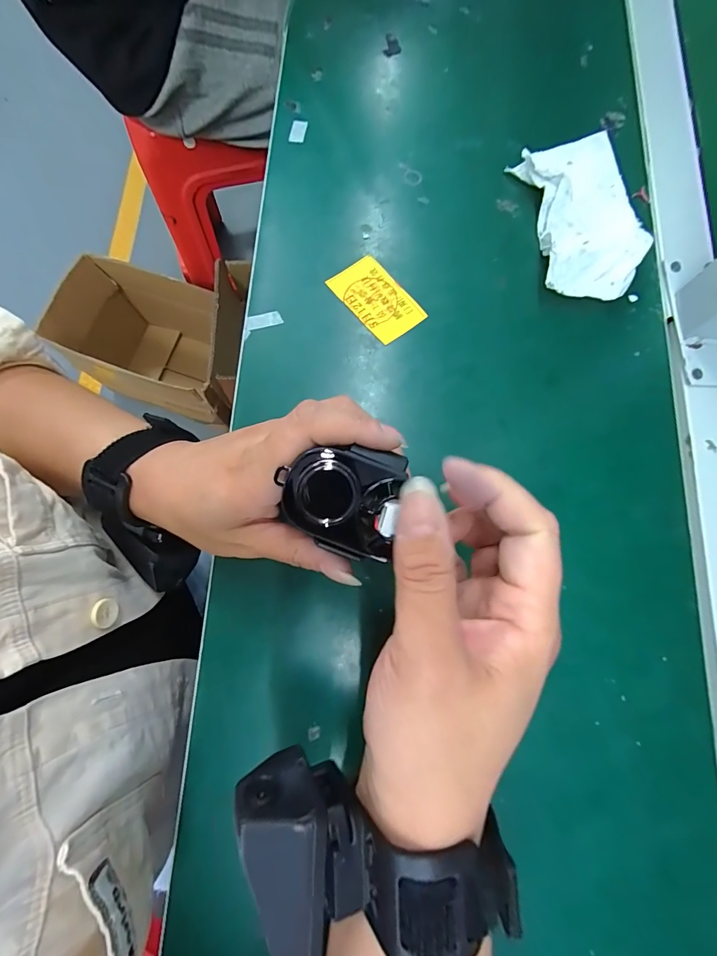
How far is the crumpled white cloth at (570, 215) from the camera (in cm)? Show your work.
Opposite edges: (557, 146), (613, 300)
True size ≈ 11.8 cm
Size in the image = √((613 - 557)² + (300 - 146)²) = 164 px
Focal length ≈ 400 px
Depth = focal length × true size / size in the image = 400 × 11.8 / 164 = 28.8 cm
